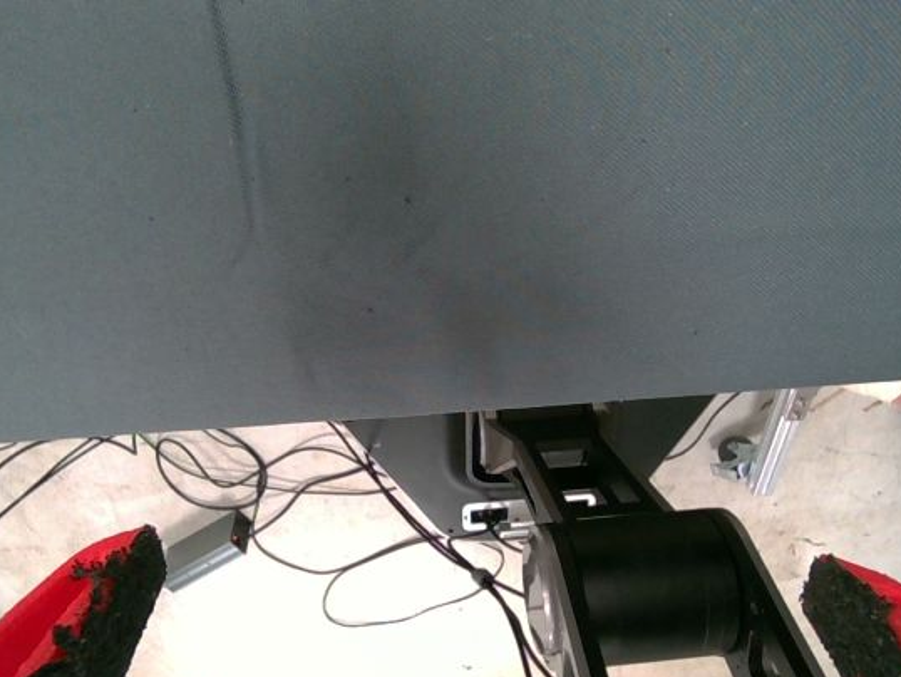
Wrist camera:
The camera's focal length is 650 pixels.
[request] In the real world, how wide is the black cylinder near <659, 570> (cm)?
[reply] Somewhere near 11.8 cm.
